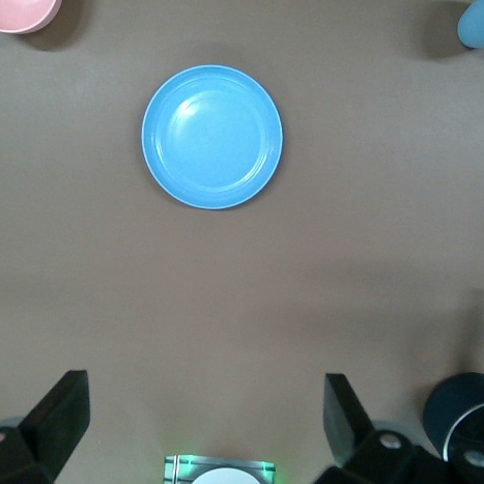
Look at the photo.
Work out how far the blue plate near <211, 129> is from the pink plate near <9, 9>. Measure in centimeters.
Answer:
31.3 cm.
